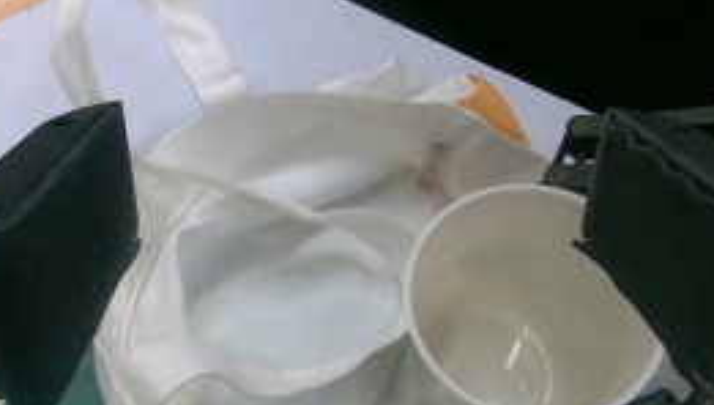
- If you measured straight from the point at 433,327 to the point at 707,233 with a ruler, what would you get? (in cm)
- about 19.8 cm
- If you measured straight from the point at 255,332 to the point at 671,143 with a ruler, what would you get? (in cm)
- about 20.8 cm
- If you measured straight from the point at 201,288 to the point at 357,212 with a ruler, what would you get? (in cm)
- about 8.4 cm
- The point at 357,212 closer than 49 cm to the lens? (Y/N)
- Y
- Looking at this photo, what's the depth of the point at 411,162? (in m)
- about 0.310 m
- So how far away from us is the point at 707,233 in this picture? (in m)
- about 0.079 m
